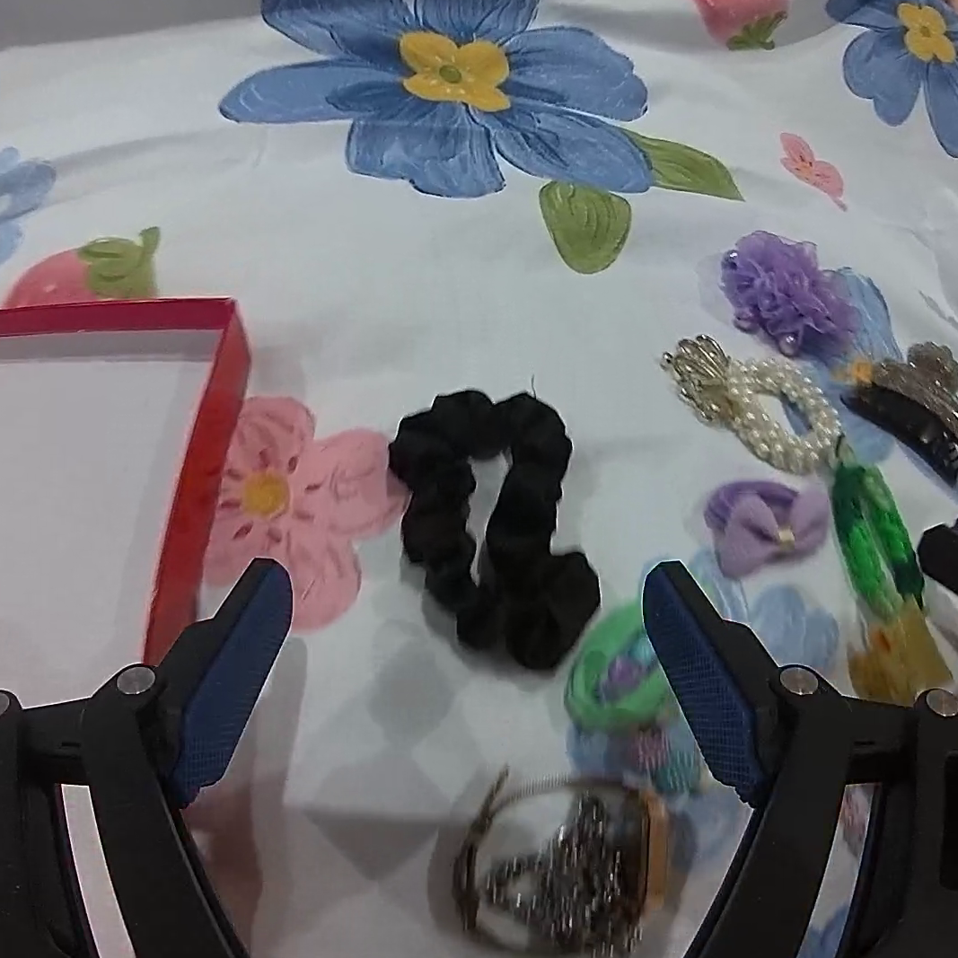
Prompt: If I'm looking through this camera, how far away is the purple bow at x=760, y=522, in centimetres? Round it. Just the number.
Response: 17

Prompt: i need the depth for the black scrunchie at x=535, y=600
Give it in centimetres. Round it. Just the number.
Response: 15

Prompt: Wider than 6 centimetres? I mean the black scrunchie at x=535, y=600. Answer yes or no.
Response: No.

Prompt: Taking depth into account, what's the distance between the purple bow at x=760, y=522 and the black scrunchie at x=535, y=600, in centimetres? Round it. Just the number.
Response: 9

